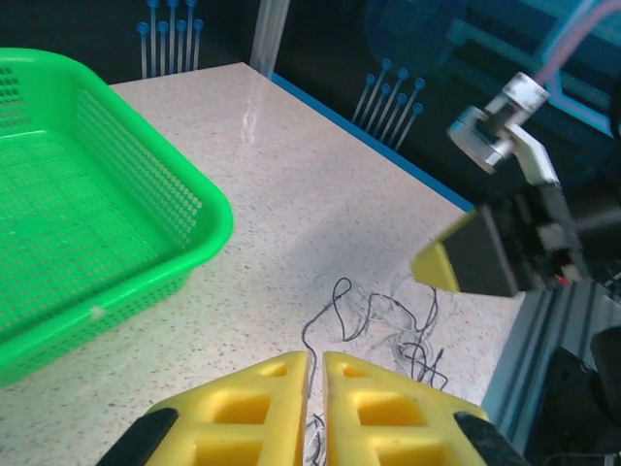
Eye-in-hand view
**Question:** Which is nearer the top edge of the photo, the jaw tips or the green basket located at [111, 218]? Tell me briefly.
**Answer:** The green basket located at [111, 218] is nearer the top of the photo than the jaw tips.

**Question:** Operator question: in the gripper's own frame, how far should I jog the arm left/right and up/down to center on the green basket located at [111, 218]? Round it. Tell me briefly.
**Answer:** It's 23 centimeters left and 11 centimeters down.

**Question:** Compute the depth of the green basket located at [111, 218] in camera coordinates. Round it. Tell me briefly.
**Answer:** I'd estimate 42 centimeters.

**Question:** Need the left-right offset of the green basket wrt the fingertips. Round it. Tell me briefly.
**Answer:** 23 centimeters left, more or less.

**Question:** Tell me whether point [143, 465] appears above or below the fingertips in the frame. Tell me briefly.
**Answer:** Point [143, 465] appears below the fingertips in the frame.

